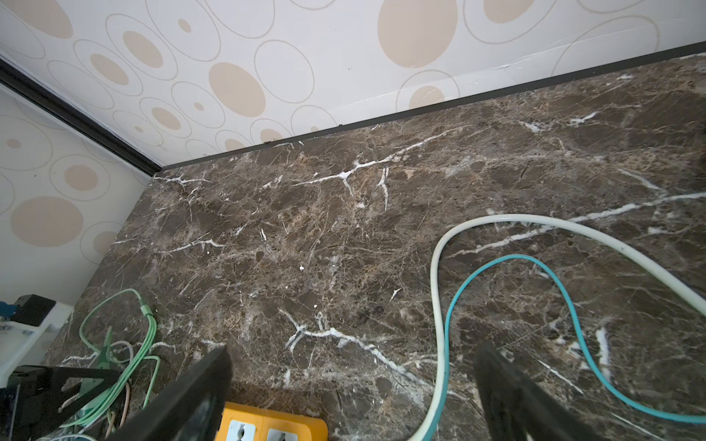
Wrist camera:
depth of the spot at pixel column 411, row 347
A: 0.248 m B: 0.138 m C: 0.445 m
A
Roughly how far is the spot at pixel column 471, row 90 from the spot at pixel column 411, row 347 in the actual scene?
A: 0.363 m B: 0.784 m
A
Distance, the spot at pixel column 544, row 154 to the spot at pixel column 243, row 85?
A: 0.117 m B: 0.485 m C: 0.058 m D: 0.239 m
B
